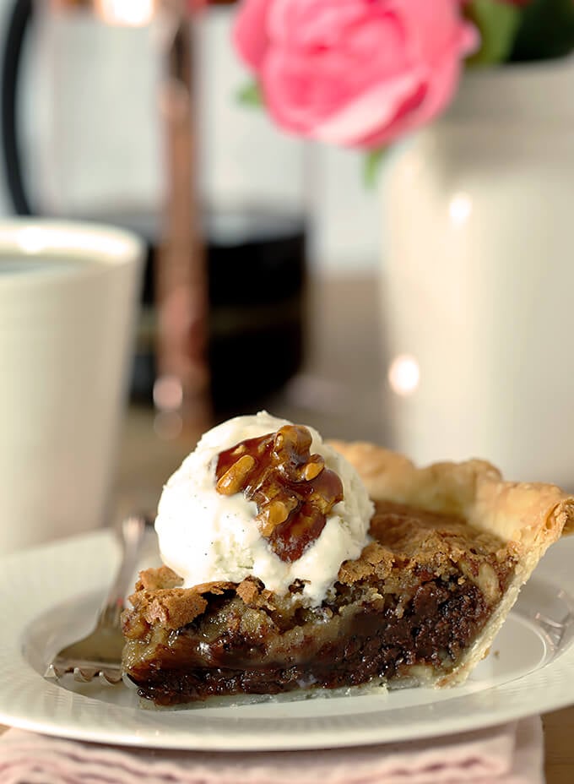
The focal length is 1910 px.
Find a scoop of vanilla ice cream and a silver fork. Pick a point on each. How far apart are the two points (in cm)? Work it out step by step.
Scoop of vanilla ice cream: pixel (233, 525), depth ~ 46.6 cm
Silver fork: pixel (108, 619), depth ~ 50.4 cm
Gap across the image ~ 4.4 cm
Depth gap = 50.4 - 46.6 = 3.8 cm
Total distance = sqrt(gap across the image**2 + depth gap**2) = sqrt(4.4**2 + 3.8**2) = 5.8 cm
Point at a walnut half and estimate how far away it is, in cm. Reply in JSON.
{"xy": [281, 487], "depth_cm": 46.5}
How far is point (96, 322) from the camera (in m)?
0.585
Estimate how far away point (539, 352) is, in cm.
62.1
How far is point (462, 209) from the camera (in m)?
0.618
